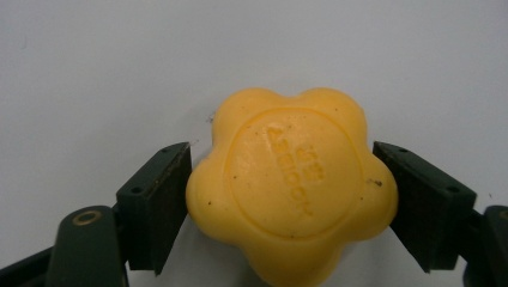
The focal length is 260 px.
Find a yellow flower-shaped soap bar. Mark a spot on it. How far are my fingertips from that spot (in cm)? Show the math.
Where the fingertips would meet: at (276, 160), depth ≈ 11.4 cm
Yellow flower-shaped soap bar: at (291, 188), depth ≈ 7.3 cm
Ahead = object depth - fingertip depth = 7.3 - 11.4 = -4.1 cm
Right of the fingertips ≈ 0.1 cm
Down from the fingertips ≈ 0.5 cm
Distance = √(ahead² + right² + down²) = √((-4.1)² + 0.1² + 0.5²) = 4.1 cm
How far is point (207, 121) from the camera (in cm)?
11.6
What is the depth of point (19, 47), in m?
0.13
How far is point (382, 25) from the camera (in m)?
0.13
